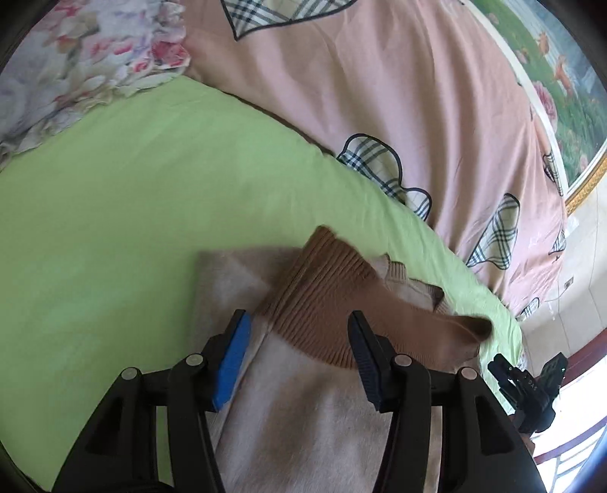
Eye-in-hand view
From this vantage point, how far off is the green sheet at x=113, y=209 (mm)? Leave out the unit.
129

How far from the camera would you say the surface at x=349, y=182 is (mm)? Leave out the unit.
300

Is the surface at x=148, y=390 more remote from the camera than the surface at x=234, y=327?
no

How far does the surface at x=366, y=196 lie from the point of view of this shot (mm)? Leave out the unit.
308

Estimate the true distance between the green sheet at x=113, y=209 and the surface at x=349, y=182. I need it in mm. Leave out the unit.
271

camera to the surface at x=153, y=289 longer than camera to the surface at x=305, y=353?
no

